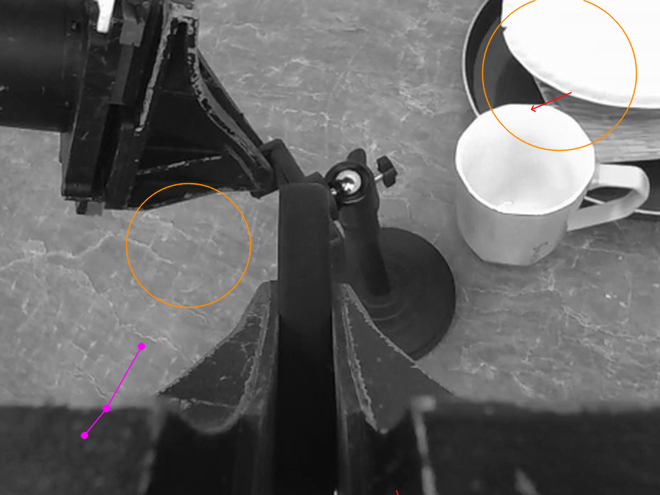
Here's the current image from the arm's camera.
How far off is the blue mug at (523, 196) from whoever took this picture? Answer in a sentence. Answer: The blue mug at (523, 196) sits about 34 cm away.
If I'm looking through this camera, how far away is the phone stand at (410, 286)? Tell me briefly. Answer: Maybe 42 cm.
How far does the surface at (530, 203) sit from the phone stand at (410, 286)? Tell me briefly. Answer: Roughly 12 cm in a straight line.
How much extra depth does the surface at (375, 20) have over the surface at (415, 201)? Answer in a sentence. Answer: The surface at (375, 20) is 10 cm farther back.
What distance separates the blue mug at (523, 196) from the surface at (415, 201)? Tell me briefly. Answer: Roughly 14 cm in a straight line.
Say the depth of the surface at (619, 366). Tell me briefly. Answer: 39 cm.
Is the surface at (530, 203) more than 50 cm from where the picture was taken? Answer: Nope.
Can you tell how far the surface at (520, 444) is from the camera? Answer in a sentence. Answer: It's 3 cm away.
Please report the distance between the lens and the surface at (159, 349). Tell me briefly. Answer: Looks like 46 cm.
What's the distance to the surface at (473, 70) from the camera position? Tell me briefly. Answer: Somewhere near 51 cm.
